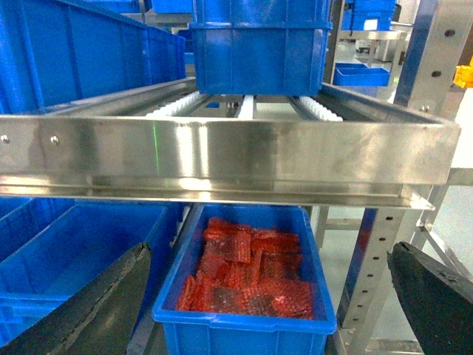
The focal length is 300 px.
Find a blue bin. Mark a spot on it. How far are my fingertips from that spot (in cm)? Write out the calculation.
Where the fingertips would meet: pixel (268, 250), depth ~ 10.1 cm
Blue bin: pixel (191, 332), depth ~ 56.3 cm
Ahead = object depth - fingertip depth = 56.3 - 10.1 = 46.2 cm
Right of the fingertips ~ -10.6 cm
Down from the fingertips ~ 26.1 cm
Total distance = sqrt(ahead**2 + right**2 + down**2) = sqrt(46.2**2 + (-10.6)**2 + 26.1**2) = 54.1 cm
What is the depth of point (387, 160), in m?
0.319
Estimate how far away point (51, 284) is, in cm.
83.9
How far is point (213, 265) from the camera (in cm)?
77.8
